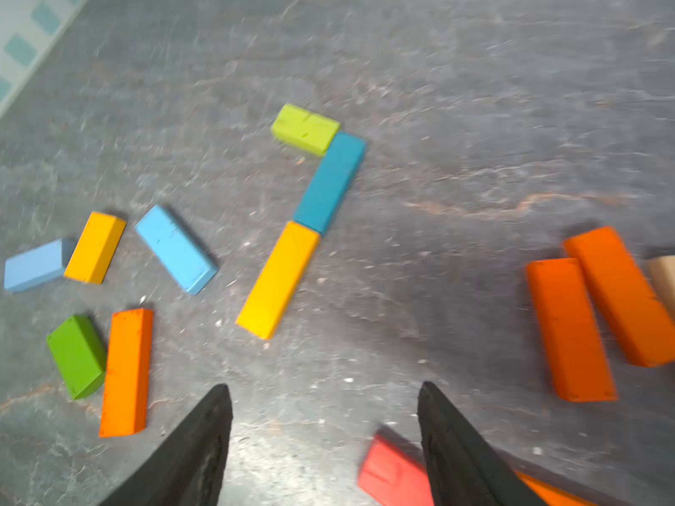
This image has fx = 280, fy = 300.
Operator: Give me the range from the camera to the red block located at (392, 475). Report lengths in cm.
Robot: Approx. 19.3 centimetres.
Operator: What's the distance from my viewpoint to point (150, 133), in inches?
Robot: Approx. 12.0 inches.
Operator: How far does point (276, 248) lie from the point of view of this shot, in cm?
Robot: Approx. 24.1 centimetres.
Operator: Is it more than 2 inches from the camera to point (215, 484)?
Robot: Yes.
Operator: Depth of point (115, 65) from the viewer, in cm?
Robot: Approx. 33.6 centimetres.
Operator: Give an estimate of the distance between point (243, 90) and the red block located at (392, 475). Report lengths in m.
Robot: Approx. 0.357 metres.
